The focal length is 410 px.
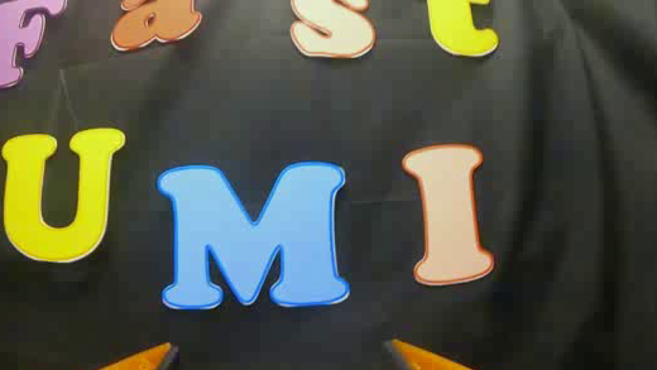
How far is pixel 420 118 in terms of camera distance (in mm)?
809

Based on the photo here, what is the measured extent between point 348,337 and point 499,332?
307 mm

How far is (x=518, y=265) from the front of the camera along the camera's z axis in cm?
74.8

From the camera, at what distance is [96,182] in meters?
0.754

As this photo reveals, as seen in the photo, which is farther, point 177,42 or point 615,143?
point 177,42

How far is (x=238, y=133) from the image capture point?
30.92 inches

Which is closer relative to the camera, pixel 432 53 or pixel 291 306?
pixel 291 306

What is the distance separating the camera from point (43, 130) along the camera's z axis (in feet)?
2.544

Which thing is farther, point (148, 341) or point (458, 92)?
point (458, 92)

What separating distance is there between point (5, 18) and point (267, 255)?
3.565 feet

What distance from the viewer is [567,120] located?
77.0 centimetres

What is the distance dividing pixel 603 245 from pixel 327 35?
2.524 feet

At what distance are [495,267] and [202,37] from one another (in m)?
0.824

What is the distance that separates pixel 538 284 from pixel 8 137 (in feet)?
4.040

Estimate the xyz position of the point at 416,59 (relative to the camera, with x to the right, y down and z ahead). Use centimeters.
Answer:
(19.3, -30.5, 84.0)

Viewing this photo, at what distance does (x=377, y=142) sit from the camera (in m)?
0.794

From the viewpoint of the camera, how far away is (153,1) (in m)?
0.863

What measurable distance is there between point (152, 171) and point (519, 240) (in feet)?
2.441

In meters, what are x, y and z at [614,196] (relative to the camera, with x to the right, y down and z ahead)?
(0.589, 0.025, 0.704)

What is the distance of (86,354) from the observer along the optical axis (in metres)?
0.689

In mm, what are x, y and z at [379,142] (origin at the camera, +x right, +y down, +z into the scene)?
(100, -95, 794)
